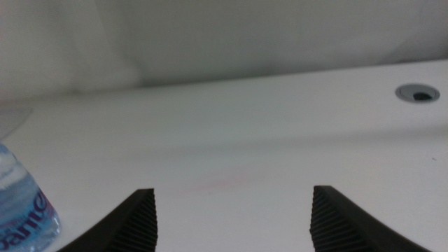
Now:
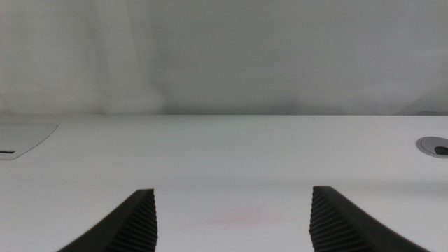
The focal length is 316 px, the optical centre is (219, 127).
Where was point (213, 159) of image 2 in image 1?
[196, 128]
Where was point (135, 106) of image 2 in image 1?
[110, 82]
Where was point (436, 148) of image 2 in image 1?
[415, 95]
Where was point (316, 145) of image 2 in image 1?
[297, 104]
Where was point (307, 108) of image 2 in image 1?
[287, 68]
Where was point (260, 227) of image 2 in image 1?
[246, 190]
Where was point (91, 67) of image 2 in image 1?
[58, 45]
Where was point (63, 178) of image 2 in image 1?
[43, 162]
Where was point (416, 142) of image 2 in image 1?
[396, 91]
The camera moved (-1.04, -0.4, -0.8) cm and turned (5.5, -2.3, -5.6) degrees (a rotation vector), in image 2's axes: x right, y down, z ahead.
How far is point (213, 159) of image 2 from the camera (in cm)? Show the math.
In image 1: (196, 128)
Lens distortion: small
With the camera's turn undone = (196, 128) rotated by (-5.5, 2.3, 5.6) degrees = (207, 157)
Shift in x = 207 - 213 = -6 px, too small to triangulate
Depth by eye ≈ 49.4 cm
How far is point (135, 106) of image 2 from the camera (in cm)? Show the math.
In image 1: (110, 82)
Lens distortion: small
With the camera's turn undone = (110, 82) rotated by (-5.5, 2.3, 5.6) degrees = (128, 103)
Shift in x = 128 - 135 = -7 px, too small to triangulate
Depth by eye ≈ 64.9 cm
